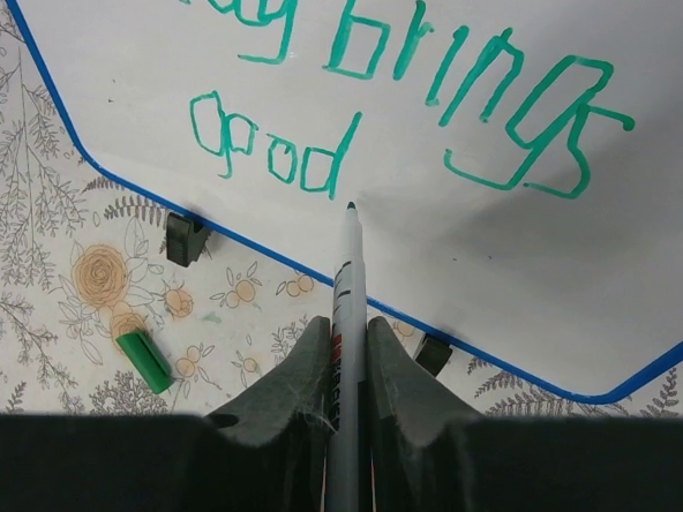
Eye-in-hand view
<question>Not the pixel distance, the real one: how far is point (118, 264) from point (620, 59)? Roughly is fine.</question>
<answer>They're about 287 millimetres apart.</answer>
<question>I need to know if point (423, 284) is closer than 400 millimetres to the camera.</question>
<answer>yes</answer>
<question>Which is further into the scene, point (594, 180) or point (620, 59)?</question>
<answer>It would be point (594, 180).</answer>
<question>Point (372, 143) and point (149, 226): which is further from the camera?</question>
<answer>Point (149, 226).</answer>
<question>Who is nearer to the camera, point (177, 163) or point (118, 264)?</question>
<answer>Going with point (177, 163).</answer>
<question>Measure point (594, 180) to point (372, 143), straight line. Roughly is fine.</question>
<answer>My estimate is 72 millimetres.</answer>
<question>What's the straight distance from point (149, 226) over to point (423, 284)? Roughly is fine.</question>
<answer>It's about 180 millimetres.</answer>
